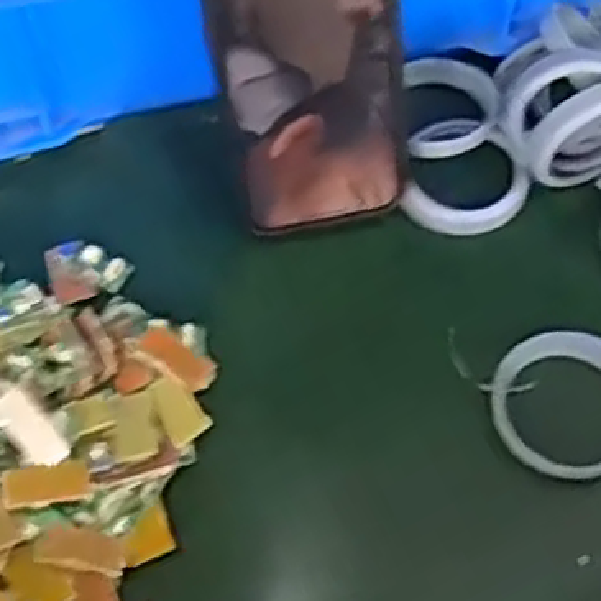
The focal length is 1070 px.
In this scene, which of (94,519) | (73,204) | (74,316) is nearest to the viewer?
(94,519)

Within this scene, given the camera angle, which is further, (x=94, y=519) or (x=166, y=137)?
(x=166, y=137)

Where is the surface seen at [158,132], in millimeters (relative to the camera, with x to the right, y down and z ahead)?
(-67, -79, 496)

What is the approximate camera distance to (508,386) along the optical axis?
1.413ft

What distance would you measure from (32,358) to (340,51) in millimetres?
175

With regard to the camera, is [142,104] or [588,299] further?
[142,104]

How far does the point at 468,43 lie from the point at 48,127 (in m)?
0.203

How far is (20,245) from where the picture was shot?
479mm

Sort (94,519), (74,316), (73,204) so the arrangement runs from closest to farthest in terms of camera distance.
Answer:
(94,519) → (74,316) → (73,204)

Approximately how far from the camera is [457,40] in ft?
1.666

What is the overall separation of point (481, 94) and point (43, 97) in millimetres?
202

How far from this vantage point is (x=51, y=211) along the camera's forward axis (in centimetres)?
48.5

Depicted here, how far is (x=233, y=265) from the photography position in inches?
18.30

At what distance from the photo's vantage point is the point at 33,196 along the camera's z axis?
490 mm

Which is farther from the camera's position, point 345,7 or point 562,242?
point 562,242

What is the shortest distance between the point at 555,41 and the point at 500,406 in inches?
6.37

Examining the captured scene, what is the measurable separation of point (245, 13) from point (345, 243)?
0.112m

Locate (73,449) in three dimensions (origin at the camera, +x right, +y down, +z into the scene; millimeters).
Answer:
(-87, 57, 412)

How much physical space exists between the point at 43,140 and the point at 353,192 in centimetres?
14.7

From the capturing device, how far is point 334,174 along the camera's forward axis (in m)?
0.455

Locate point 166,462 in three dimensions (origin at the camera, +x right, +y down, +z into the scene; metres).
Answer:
(-0.050, 0.060, 0.404)

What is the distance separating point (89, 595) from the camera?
387 mm

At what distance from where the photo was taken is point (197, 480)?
0.416m
